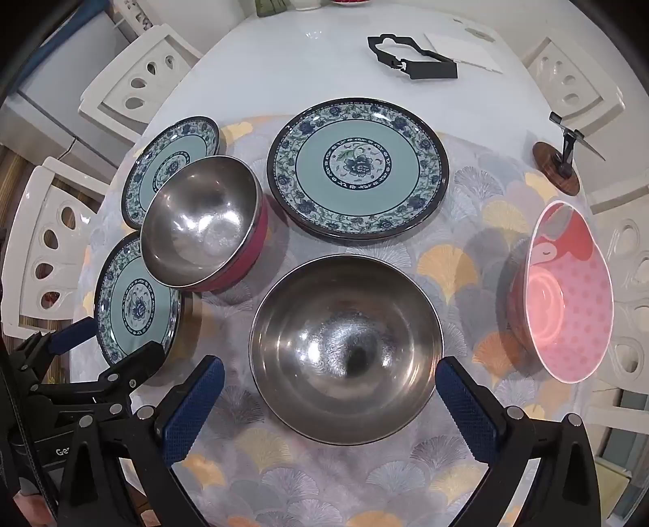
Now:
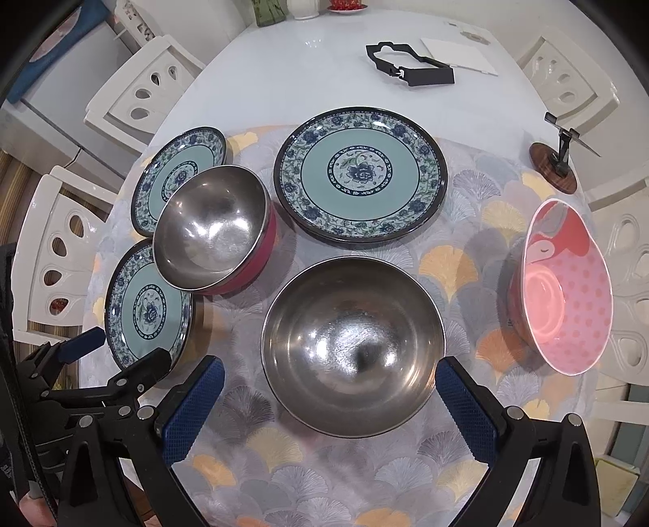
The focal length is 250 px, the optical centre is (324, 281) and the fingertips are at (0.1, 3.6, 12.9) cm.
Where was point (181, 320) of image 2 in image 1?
[169, 316]
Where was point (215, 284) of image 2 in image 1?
[204, 280]
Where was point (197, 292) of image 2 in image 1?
[185, 289]
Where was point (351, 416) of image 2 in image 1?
[344, 422]
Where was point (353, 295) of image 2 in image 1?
[347, 294]
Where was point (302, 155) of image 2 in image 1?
[297, 146]
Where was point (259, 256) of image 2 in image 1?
[249, 251]
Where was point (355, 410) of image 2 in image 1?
[348, 416]
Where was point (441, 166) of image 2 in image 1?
[442, 161]
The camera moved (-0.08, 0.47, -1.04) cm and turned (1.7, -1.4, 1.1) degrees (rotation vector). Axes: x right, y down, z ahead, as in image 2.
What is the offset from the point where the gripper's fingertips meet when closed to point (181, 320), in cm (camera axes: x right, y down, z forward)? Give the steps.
In image 1: (169, 316)
Lens distortion: too large to triangulate
Depth by eye ≈ 24.1 cm
Right of the camera ≈ -15.8 cm
Down from the camera ≈ 4.3 cm
From the fingertips = (right, down, depth) − fingertips = (-15.8, 4.3, 24.1) − (0.1, 3.6, 12.9) = (-15.9, 0.7, 11.2) cm
If I closed now, would that point be between the fingertips? no
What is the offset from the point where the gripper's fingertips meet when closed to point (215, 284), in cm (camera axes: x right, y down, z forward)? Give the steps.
In image 1: (204, 280)
Lens distortion: small
Without the rotation = (204, 280) rotated by (-1.7, 1.4, -1.1) degrees = (211, 290)
Shift in y = 290 − 284 = 6 px, too small to triangulate
Depth by eye ≈ 19.0 cm
Right of the camera ≈ -8.9 cm
Down from the camera ≈ 0.2 cm
From the fingertips = (right, down, depth) − fingertips = (-8.9, 0.2, 19.0) − (0.1, 3.6, 12.9) = (-9.0, -3.4, 6.1) cm
If I closed now, would that point be between the fingertips? no
